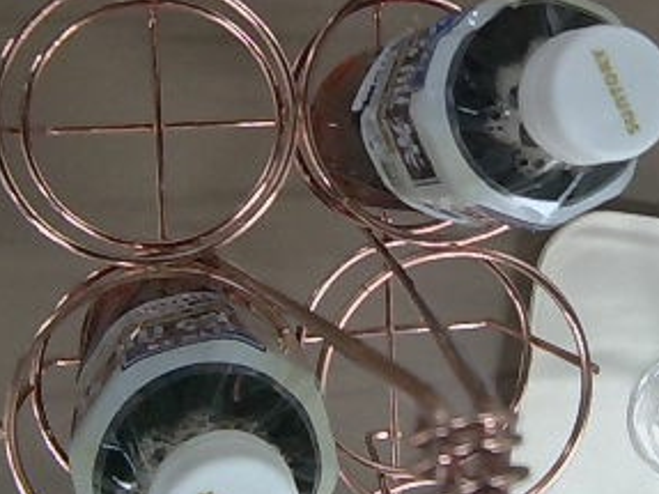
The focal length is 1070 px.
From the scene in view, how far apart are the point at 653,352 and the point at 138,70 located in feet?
0.95

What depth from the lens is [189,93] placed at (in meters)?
0.48

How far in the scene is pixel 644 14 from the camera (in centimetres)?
51.3

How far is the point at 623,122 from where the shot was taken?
0.774ft

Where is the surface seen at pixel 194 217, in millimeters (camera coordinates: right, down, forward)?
(-61, -14, 493)

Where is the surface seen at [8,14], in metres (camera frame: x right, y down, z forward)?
(-0.138, -0.100, 0.465)

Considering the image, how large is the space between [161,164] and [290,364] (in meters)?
0.21

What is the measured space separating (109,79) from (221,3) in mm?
60

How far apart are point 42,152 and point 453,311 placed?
0.669 ft

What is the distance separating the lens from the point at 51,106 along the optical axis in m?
0.47

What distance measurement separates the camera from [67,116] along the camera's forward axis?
47.6 centimetres

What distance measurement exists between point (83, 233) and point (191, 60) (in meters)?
0.09

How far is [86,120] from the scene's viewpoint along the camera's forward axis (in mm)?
478

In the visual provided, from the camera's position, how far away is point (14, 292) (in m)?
0.48

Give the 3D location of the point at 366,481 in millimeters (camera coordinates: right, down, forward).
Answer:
(18, 112, 526)

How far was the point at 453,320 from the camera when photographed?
0.52 m

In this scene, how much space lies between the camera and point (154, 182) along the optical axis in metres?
0.49
